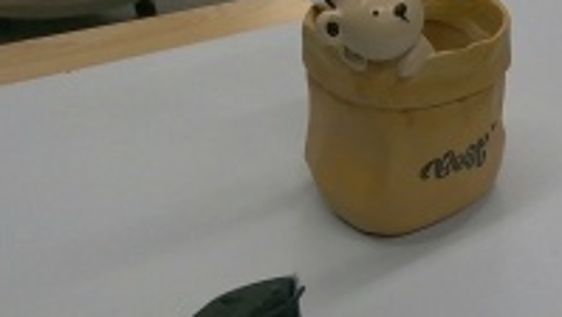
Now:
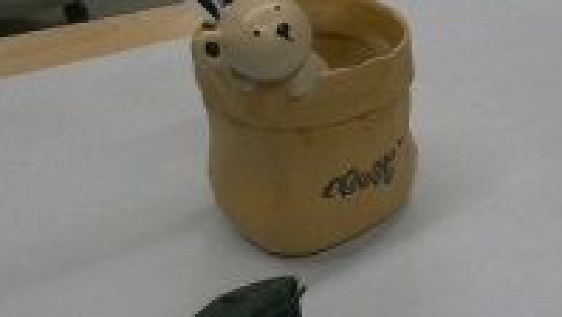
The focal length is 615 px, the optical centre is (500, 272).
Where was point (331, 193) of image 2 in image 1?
[428, 174]
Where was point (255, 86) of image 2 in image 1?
[367, 66]
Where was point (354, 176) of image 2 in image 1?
[450, 159]
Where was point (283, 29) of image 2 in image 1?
[401, 10]
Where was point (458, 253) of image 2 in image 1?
[545, 239]
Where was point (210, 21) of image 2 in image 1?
[320, 4]
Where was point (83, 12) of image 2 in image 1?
[151, 8]
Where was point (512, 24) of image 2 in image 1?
out of view
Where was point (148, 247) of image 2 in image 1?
[247, 224]
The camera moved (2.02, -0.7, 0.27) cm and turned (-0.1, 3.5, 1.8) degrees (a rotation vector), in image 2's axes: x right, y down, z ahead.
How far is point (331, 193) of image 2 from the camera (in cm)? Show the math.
Match in image 1: (428, 174)
Lens distortion: small
Without the rotation = (428, 174) rotated by (0.1, -3.5, -1.8) degrees = (386, 175)
Disparity in x = 386 - 331 = 55 px
Pixels from centre = 386 - 500 = -114 px
Depth = (focal length * move right - pixels from centre * move ahead) / disparity = (615 * 2.02 - (-114) * 0.27) / 55 = (1242.3 - (-30.78)) / 55 = 1273.08 / 55 = 23.1 cm
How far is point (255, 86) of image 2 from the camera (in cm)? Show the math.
Match in image 1: (367, 66)
Lens distortion: small
Without the rotation = (367, 66) rotated by (0.1, -3.5, -1.8) degrees = (320, 67)
Disparity in x = 320 - 255 = 65 px
Pixels from centre = 320 - 500 = -180 px
Depth = (focal length * move right - pixels from centre * move ahead) / disparity = (615 * 2.02 - (-180) * 0.27) / 65 = (1242.3 - (-48.6)) / 65 = 1290.9 / 65 = 19.9 cm
